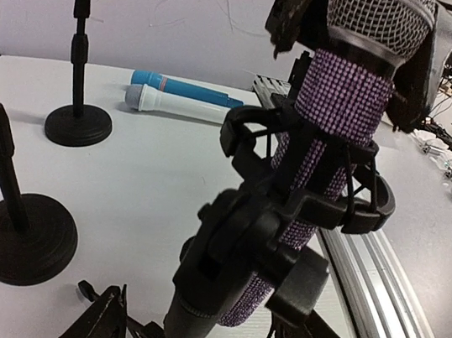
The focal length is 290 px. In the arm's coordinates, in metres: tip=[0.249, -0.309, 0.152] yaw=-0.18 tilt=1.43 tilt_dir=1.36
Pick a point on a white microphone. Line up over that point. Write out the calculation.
White microphone: pixel (142, 97)
Spot straight below the gripper: (199, 301)
Gap right in the picture: about -0.082 m
Gap up in the picture: about 0.408 m
Picture right, in the arm's axes = (cos(yaw), sin(yaw)) = (cos(-0.18), sin(-0.18)) = (0.984, -0.179)
Picture up, in the arm's axes = (-sin(yaw), cos(yaw)) = (0.179, 0.984)
Move = gap right * picture right + gap up * picture up = -0.082 * (0.984, -0.179) + 0.408 * (0.179, 0.984) = (-0.008, 0.416) m
Target = tip + move = (0.249, -0.309) + (-0.008, 0.416) = (0.241, 0.107) m
Length of the move = sqrt((-0.008)^2 + 0.416^2) = 0.416 m
Lined up before the move (within 0.02 m)? 0.416 >= 0.02, so no
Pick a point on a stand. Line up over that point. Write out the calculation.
Stand: pixel (76, 125)
Spot straight below the gripper: (199, 301)
Gap right in the picture: about -0.166 m
Gap up in the picture: about 0.311 m
Picture right, in the arm's axes = (cos(yaw), sin(yaw)) = (cos(-0.18), sin(-0.18)) = (0.984, -0.179)
Picture up, in the arm's axes = (-sin(yaw), cos(yaw)) = (0.179, 0.984)
Move = gap right * picture right + gap up * picture up = -0.166 * (0.984, -0.179) + 0.311 * (0.179, 0.984) = (-0.108, 0.336) m
Target = tip + move = (0.249, -0.309) + (-0.108, 0.336) = (0.141, 0.027) m
Length of the move = sqrt((-0.108)^2 + 0.336^2) = 0.353 m
Lined up before the move (within 0.02 m)? 0.353 >= 0.02, so no
